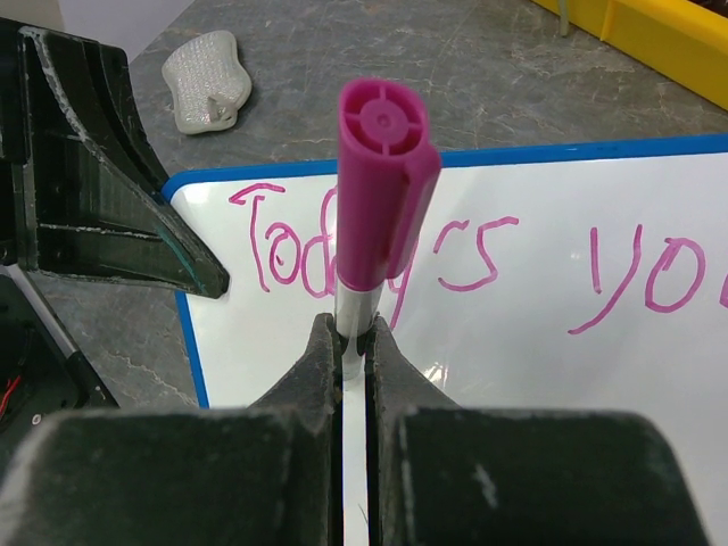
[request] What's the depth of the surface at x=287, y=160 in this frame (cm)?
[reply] around 41 centimetres
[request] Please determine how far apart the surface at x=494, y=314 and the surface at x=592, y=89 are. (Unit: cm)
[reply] around 27 centimetres
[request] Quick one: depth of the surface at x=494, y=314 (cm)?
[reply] around 18 centimetres
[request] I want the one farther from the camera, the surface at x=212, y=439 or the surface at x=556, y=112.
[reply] the surface at x=556, y=112
